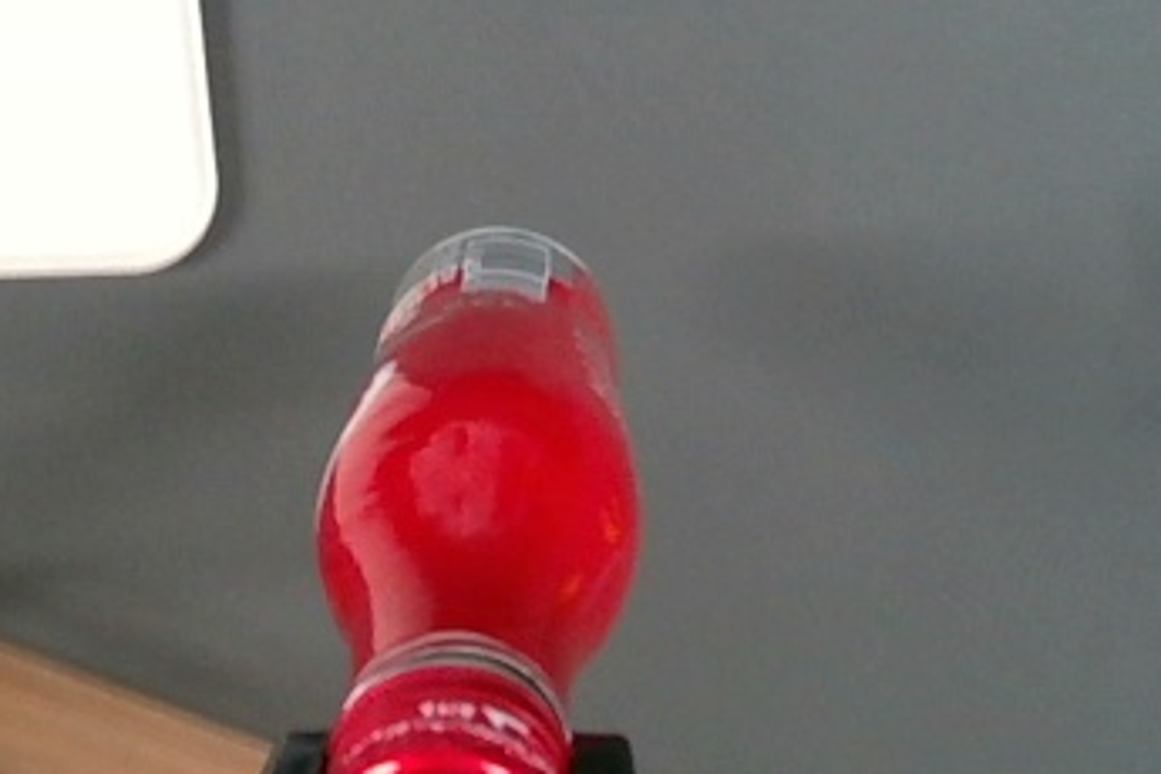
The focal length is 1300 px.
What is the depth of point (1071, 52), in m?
0.473
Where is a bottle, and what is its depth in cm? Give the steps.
Pixel: (476, 516)
Edges: (328, 587), (624, 587)
Size in pixels = 624 - 328 = 296 px
Real size ≈ 4.4 cm
Distance from the camera = focal length * real size / size in pixels = 1300 * 4.4 / 296 = 19.3 cm
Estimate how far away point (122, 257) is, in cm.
48.7
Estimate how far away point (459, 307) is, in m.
0.251
